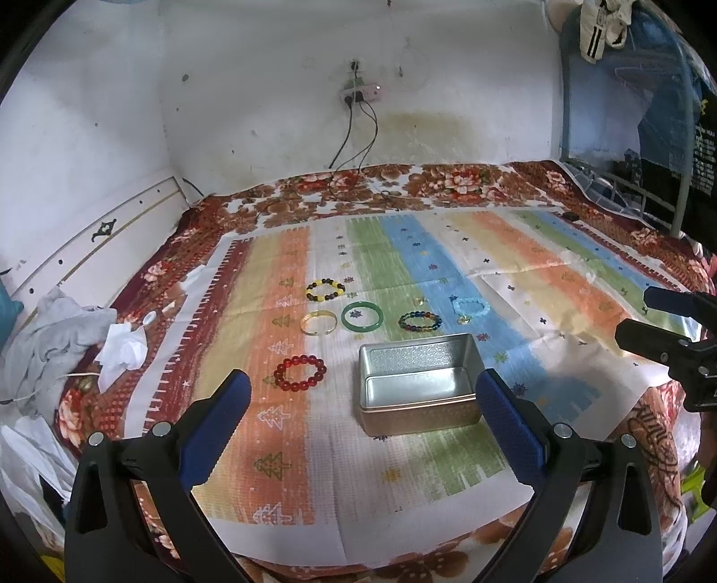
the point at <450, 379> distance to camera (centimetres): 35.1
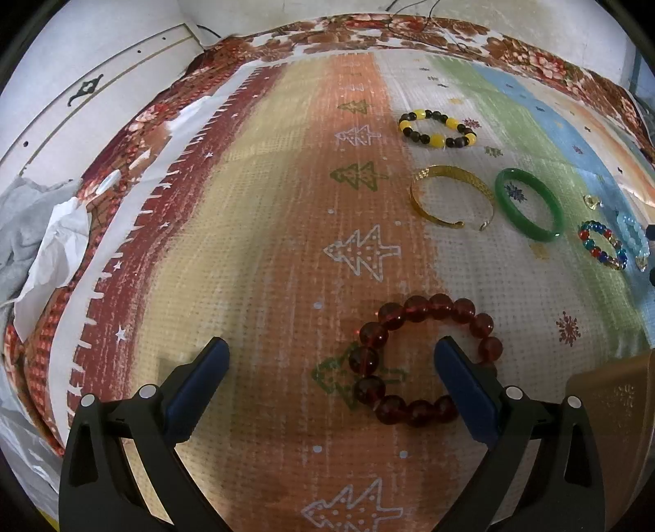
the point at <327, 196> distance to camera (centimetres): 17.1
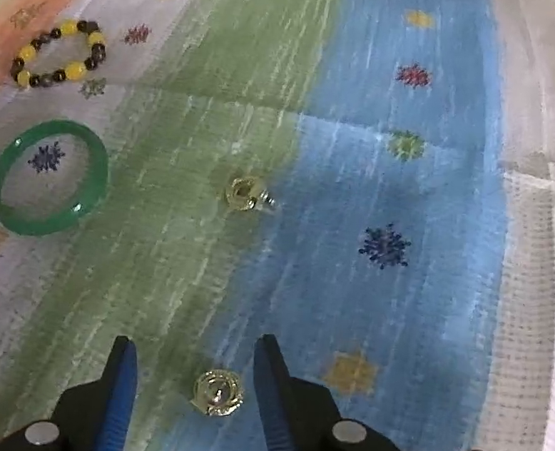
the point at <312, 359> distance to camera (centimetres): 17.0
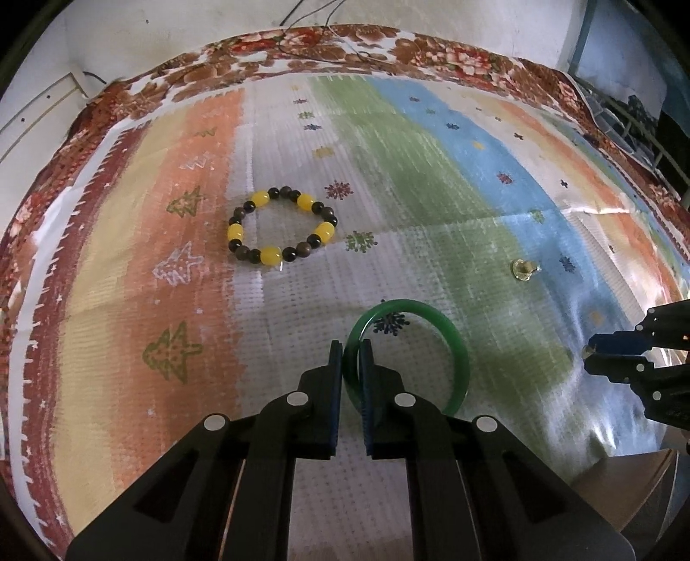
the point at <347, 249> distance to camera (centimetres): 17.7
